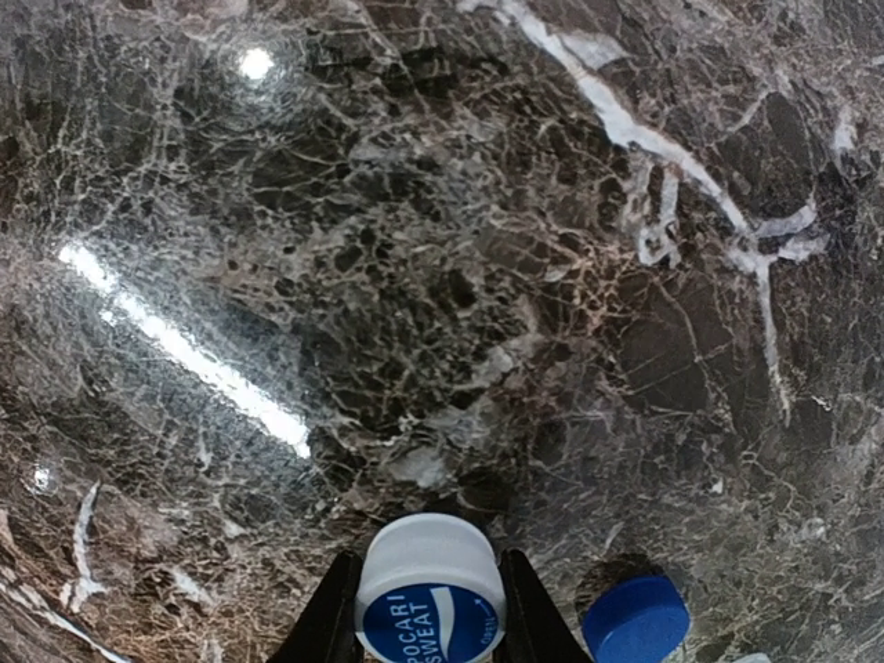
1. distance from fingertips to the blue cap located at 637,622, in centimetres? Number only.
6.1
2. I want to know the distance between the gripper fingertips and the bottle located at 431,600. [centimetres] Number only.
2.0
